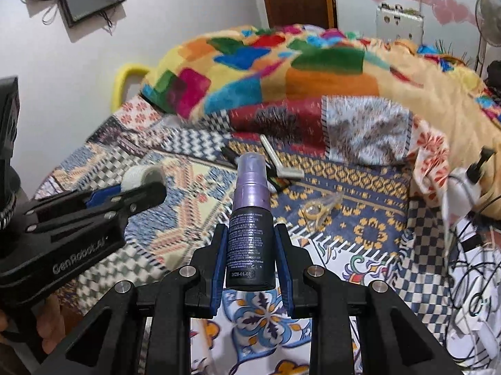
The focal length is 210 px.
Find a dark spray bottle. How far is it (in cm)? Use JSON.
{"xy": [251, 256], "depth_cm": 9.8}
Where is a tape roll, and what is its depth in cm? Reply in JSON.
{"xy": [139, 175], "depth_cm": 15.3}
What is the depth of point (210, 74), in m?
0.58
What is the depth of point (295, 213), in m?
0.26
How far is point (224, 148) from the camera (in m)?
0.35
